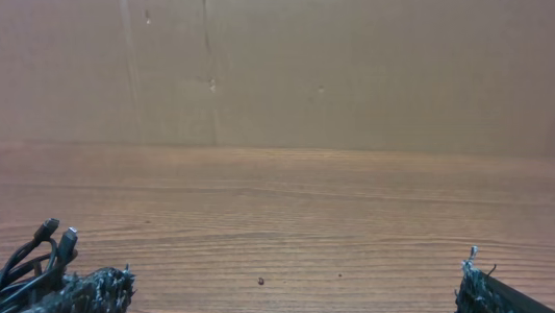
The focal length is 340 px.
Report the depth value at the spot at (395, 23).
531 millimeters.
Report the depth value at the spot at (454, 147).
600 millimeters.
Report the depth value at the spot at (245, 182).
521 millimeters.
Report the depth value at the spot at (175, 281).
341 millimeters.
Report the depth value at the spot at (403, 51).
546 millimeters.
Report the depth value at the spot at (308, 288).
326 millimeters.
